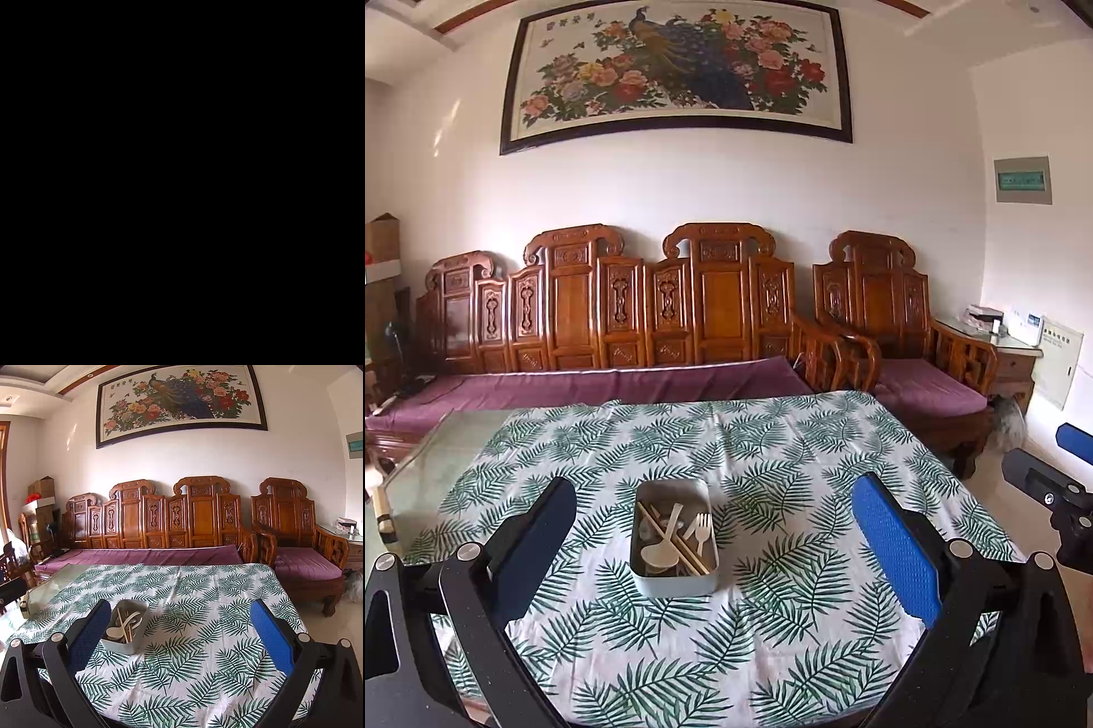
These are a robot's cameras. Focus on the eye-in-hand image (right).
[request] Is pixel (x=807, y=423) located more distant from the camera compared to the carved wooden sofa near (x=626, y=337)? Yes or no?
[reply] No.
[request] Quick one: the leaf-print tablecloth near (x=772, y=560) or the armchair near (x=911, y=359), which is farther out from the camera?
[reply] armchair
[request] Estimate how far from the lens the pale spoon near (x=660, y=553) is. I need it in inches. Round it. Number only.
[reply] 18
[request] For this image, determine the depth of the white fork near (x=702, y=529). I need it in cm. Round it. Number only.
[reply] 52
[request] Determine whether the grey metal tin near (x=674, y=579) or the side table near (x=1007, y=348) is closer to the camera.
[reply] grey metal tin
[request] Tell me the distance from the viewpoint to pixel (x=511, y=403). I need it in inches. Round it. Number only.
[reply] 46
